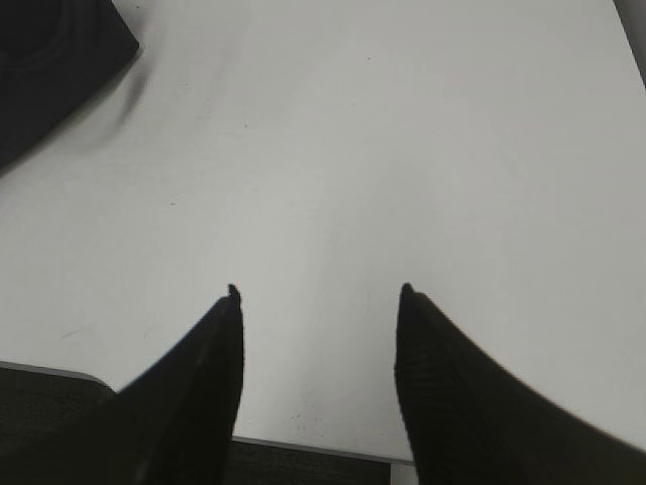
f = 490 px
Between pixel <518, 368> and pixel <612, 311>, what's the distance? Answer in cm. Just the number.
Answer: 9.1
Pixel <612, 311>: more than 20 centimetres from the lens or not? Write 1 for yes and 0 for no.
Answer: 1
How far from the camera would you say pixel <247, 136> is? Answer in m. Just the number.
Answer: 0.447
